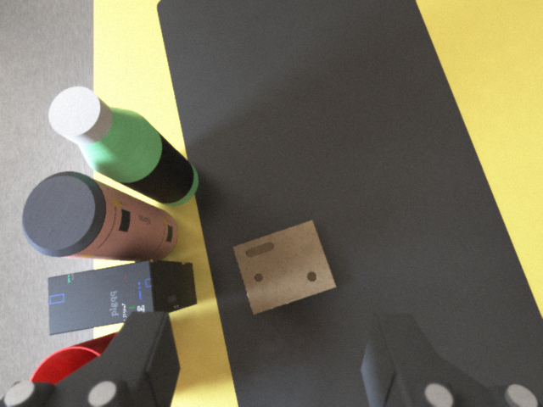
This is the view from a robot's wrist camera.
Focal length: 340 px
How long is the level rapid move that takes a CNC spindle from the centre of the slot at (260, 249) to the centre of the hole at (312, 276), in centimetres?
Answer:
About 5.3 centimetres
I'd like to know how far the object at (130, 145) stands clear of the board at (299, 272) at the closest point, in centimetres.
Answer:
About 6.6 centimetres
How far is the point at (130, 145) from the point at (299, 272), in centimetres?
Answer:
About 17.6 centimetres
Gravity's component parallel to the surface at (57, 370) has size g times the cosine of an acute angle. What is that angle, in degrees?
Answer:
About 0 deg
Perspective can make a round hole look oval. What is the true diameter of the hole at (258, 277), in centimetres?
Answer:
About 0.8 centimetres
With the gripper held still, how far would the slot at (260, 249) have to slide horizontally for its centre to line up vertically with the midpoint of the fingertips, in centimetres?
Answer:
About 4.7 centimetres
